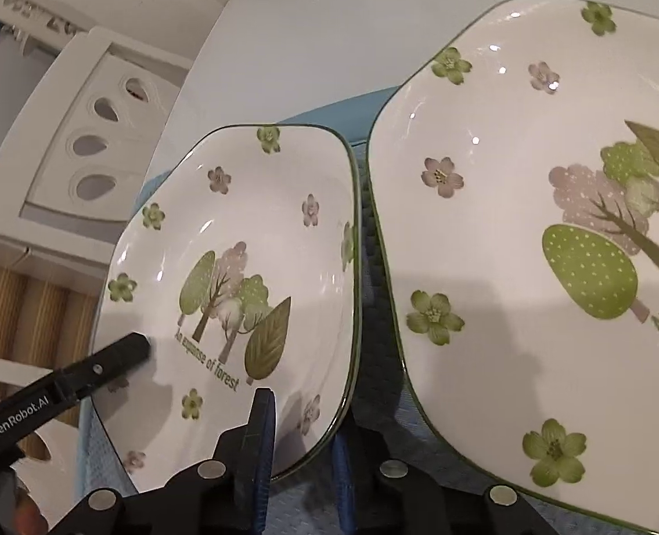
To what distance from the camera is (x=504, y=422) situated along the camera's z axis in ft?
0.242

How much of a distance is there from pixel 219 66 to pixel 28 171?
0.813 feet

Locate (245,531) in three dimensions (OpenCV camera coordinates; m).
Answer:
(-0.016, 0.053, 0.056)

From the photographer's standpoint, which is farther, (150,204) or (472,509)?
(150,204)

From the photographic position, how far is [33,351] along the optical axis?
0.929 m

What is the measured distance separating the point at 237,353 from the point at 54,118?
0.407 metres

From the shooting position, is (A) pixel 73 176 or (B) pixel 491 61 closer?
(B) pixel 491 61

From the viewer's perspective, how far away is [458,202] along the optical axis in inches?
4.54

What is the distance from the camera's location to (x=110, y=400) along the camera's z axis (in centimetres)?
16.5

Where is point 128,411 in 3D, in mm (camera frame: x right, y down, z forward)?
(-109, 77, 162)

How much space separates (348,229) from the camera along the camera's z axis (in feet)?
0.379

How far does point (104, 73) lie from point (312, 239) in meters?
0.458

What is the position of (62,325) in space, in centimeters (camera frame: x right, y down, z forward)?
(-97.4, 18.9, 104.1)

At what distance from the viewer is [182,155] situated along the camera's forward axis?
0.946ft

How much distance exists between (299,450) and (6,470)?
0.465ft

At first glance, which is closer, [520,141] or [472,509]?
[472,509]

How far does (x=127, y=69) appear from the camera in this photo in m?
0.402

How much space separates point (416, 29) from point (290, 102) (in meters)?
0.098

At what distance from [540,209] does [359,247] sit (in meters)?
0.065

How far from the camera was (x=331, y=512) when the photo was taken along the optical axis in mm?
112

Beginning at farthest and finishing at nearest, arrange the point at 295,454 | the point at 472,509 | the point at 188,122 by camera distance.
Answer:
1. the point at 188,122
2. the point at 295,454
3. the point at 472,509

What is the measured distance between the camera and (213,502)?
0.208 feet

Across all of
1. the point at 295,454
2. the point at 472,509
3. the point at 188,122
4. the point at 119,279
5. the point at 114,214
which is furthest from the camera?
the point at 114,214
